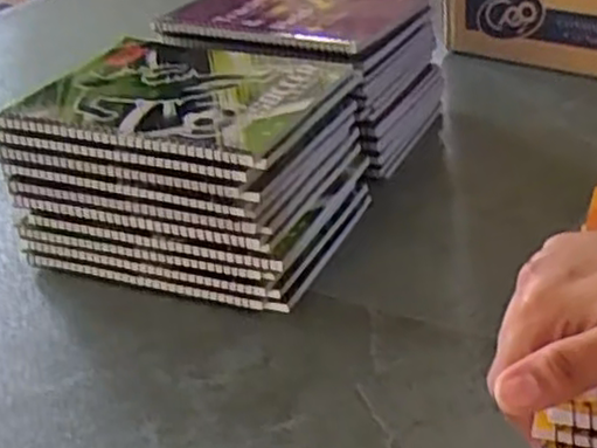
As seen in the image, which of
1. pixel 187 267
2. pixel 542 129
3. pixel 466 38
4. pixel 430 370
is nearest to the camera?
pixel 430 370

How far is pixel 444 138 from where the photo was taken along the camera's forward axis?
0.726m

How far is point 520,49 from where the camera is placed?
85.4 centimetres

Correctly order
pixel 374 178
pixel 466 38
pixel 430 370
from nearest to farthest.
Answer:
1. pixel 430 370
2. pixel 374 178
3. pixel 466 38

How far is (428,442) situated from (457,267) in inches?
6.69

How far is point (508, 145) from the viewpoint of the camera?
0.714 metres

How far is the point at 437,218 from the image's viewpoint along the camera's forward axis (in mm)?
626

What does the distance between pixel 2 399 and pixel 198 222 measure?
0.154m

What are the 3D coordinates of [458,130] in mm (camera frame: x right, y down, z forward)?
(147, -86, 736)

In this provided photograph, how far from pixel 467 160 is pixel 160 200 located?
0.943ft

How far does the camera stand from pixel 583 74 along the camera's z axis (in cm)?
81.3

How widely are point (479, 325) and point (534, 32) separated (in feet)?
1.485

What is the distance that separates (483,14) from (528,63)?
0.238 feet

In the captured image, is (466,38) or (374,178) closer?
(374,178)

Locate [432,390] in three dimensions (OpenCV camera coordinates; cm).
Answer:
(7.7, 9.5, 45.9)

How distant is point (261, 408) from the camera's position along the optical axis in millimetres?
462

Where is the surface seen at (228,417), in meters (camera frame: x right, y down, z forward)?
(-0.039, 0.108, 0.461)

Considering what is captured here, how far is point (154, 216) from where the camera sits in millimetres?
543

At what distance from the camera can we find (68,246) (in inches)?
23.39

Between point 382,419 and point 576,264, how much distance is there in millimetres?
179

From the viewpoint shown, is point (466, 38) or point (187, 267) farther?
point (466, 38)

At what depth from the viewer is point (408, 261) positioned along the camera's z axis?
577mm

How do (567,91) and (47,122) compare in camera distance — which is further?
(567,91)
